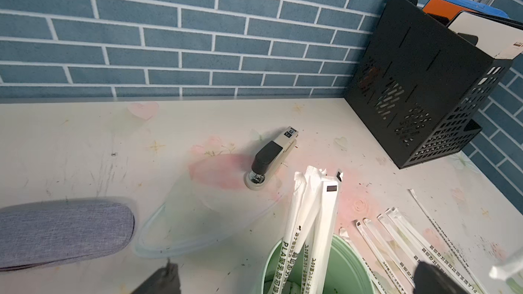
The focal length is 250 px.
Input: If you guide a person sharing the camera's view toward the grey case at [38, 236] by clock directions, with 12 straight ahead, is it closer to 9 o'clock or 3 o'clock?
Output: 9 o'clock.
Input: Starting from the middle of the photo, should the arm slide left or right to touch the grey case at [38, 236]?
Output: Left.
